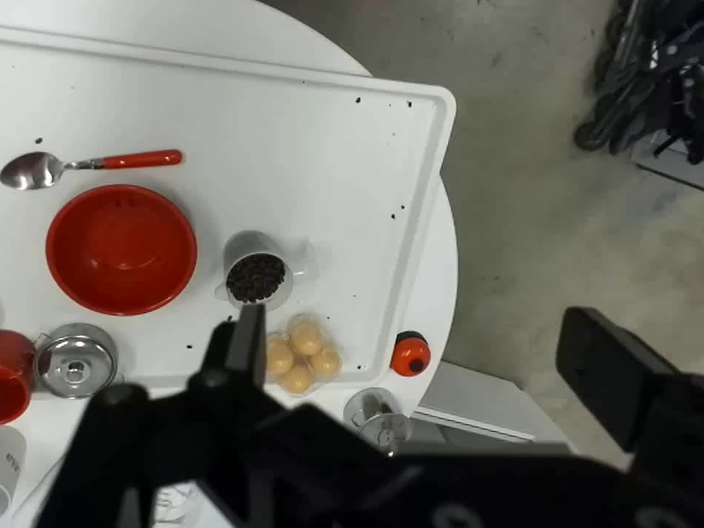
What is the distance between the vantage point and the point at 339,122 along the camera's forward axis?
2.169 feet

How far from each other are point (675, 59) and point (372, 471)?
1.73 metres

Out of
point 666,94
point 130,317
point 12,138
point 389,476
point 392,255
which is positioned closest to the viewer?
point 389,476

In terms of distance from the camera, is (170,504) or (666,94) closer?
(170,504)

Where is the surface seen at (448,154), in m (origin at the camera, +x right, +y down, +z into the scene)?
(0.276, -0.318, 1.586)

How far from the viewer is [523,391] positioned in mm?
2172

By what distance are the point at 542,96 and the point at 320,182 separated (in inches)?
44.83

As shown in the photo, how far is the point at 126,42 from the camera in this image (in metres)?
0.55

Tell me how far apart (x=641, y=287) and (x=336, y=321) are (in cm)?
170.8

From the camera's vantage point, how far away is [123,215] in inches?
24.04

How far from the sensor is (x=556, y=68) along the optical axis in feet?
5.14

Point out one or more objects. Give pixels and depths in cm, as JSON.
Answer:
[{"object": "spoon", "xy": [92, 163], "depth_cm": 58.3}, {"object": "red bowl", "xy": [121, 250], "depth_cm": 62.8}, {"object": "tray", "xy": [316, 169], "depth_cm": 67.7}]

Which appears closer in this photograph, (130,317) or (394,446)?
(130,317)

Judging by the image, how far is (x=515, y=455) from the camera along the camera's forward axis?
0.10 m

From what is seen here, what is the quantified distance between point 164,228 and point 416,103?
0.34 metres

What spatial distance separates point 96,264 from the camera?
62.2 centimetres

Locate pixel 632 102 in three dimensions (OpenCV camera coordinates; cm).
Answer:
(78.2, -45.4, 158.0)

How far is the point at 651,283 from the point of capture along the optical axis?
6.900ft
